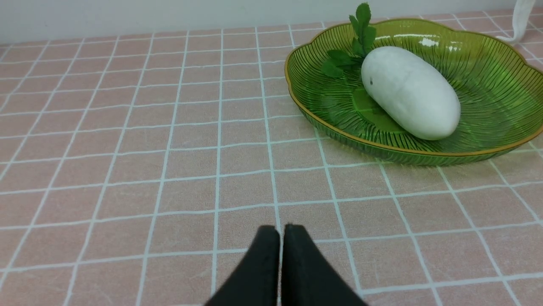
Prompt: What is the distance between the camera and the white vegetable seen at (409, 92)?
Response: 0.344 m

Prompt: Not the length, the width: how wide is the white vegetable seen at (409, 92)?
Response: 0.059 m

